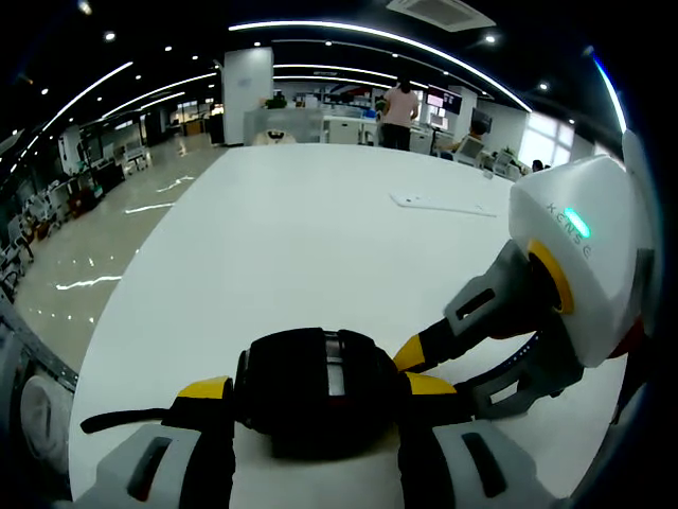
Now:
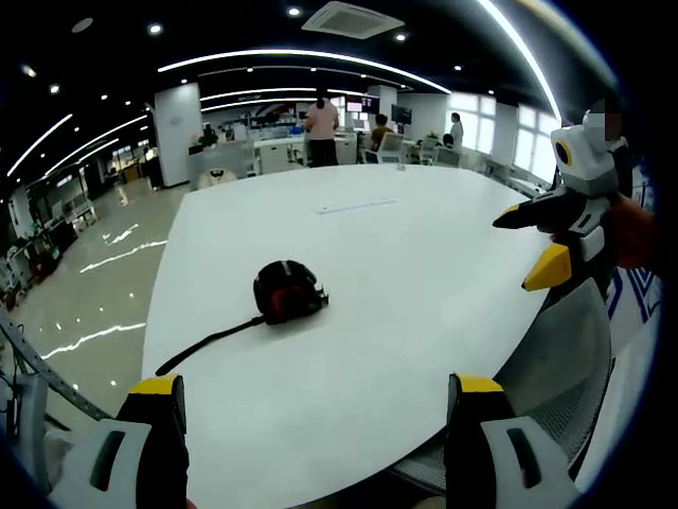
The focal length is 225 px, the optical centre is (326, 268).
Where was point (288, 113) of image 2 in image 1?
[363, 97]
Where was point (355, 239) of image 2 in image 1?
[451, 264]
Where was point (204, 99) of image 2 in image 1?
[278, 66]
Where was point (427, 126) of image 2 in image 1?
[503, 140]
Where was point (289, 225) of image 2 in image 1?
[351, 213]
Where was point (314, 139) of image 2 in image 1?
[389, 123]
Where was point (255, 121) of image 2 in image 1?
[329, 98]
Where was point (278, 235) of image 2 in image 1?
[329, 227]
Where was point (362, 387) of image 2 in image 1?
out of view
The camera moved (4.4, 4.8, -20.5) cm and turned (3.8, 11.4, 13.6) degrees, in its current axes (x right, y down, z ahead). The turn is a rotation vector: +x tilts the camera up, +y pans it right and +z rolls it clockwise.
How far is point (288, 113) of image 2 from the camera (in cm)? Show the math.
In image 1: (363, 97)
Lens distortion: too large to triangulate
Depth ~ 503.3 cm
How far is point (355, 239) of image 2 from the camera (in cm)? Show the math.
In image 1: (451, 264)
Lens distortion: too large to triangulate
Depth ~ 51.4 cm
